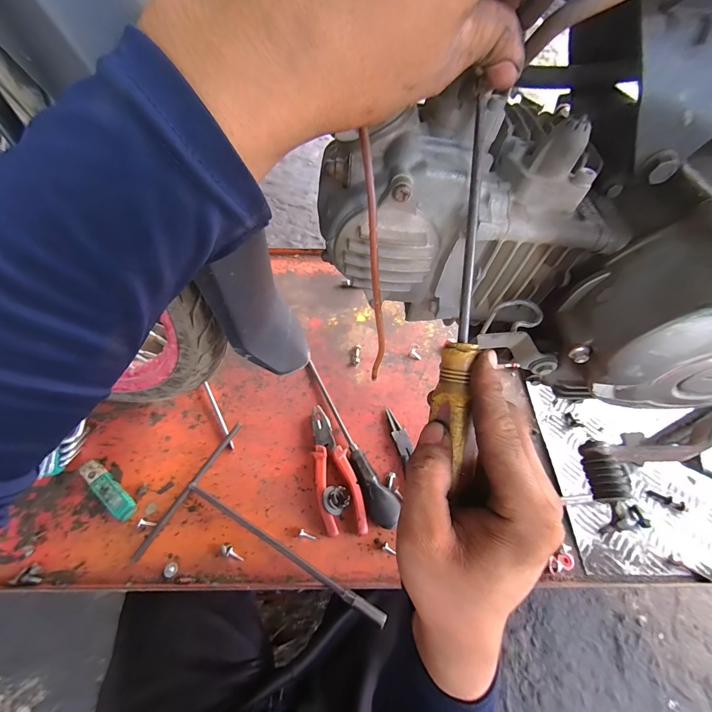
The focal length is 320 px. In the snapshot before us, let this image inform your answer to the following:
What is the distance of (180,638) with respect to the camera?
1.407 ft

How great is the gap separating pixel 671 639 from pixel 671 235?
96.2 centimetres

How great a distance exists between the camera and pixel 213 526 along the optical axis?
41.4 centimetres

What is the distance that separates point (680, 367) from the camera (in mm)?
183

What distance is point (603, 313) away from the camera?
0.20 m

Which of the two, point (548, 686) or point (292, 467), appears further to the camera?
point (548, 686)

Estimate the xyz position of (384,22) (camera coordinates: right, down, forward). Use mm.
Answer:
(8, -96, 93)

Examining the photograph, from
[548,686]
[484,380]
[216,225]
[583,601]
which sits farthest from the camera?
[583,601]

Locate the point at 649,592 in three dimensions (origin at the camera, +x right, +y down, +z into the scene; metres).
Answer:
(0.663, 0.535, 0.729)

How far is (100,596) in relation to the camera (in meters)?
0.69

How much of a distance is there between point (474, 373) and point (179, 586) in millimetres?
430

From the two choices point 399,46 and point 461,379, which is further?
point 461,379

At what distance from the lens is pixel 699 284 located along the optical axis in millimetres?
164

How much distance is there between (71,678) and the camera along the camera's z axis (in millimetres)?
632

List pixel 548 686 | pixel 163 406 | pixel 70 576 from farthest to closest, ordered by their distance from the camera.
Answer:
pixel 548 686 > pixel 163 406 > pixel 70 576

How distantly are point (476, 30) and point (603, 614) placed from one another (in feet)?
3.37

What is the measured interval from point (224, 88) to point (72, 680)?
3.384ft

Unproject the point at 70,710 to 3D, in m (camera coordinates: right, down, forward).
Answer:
(-0.540, 0.673, 0.611)

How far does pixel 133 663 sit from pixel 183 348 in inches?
16.84

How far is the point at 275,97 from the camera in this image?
10.0 centimetres

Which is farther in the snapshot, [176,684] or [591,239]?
[176,684]

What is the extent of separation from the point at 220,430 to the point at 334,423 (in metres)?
0.17

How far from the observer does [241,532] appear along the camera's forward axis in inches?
16.13
